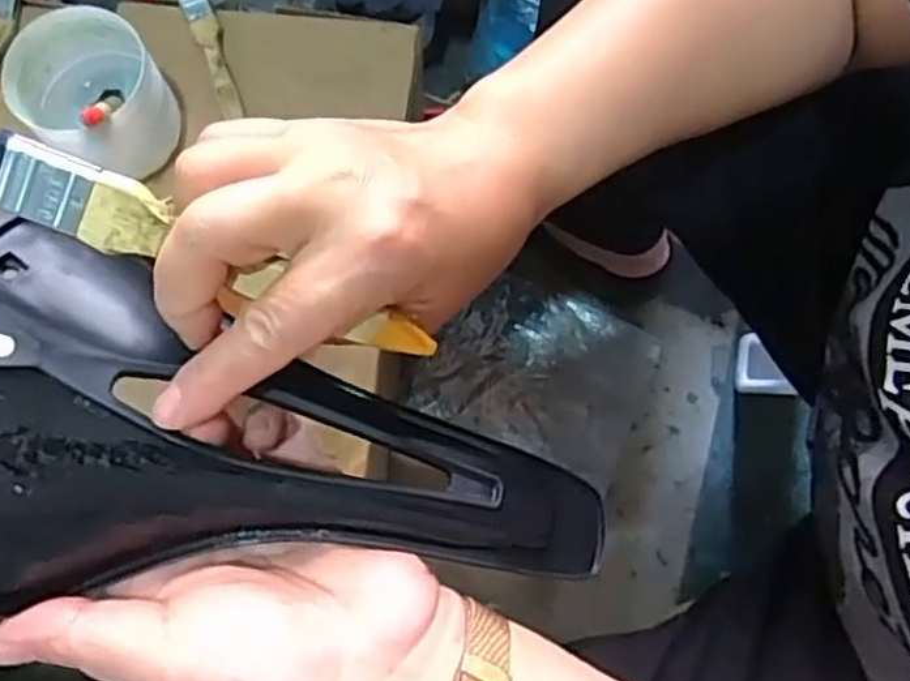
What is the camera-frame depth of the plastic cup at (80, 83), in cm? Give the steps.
Edges: (0, 95), (176, 95)
Actual span parallel to the image plane ≈ 12.5 cm
Apparent span = 176 − 0 = 176 px
Focal length ≈ 810 px
Distance = focal length × actual span / apparent span = 810 × 12.5 / 176 = 57.5 cm
